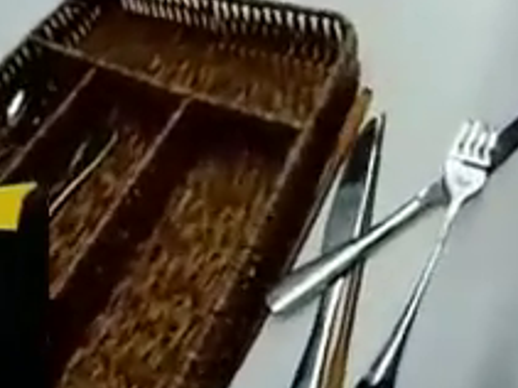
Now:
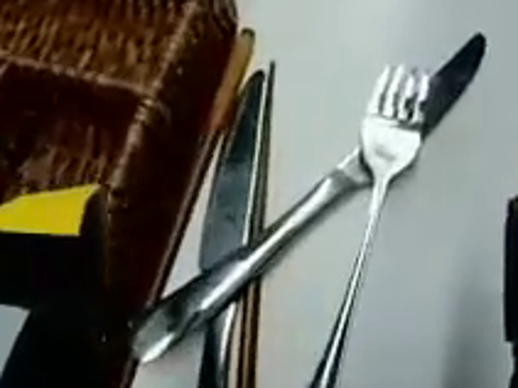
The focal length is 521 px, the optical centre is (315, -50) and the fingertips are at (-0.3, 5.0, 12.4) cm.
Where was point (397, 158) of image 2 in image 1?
[469, 185]
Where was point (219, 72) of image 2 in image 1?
[343, 117]
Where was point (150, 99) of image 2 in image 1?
[306, 132]
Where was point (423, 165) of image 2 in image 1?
[488, 192]
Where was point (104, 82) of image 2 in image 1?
[269, 117]
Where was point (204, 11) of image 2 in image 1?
[342, 72]
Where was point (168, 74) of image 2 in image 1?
[316, 116]
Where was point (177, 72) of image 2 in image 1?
[320, 115]
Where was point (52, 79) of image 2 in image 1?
[226, 113]
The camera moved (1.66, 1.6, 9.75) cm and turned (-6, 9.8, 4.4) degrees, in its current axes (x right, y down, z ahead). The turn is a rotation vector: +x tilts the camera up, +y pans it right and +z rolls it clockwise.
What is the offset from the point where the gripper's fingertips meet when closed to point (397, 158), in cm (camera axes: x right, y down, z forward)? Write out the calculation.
Match in image 1: (469, 185)
Lens distortion: too large to triangulate
Depth by eye ≈ 21.5 cm
Right of the camera ≈ 3.6 cm
Down from the camera ≈ 9.2 cm
Offset = (right, down, depth) - fingertips = (3.6, 9.2, 21.5) - (-0.3, 5.0, 12.4) = (3.9, 4.2, 9.1) cm
Between the fingers? no
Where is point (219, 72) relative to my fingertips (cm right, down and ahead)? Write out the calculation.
Match in image 1: (343, 117)
Lens distortion: too large to triangulate
Depth by eye ≈ 25.0 cm
Right of the camera ≈ -4.7 cm
Down from the camera ≈ 6.1 cm
Offset = (right, down, depth) - fingertips = (-4.7, 6.1, 25.0) - (-0.3, 5.0, 12.4) = (-4.4, 1.1, 12.6) cm
Between the fingers? no
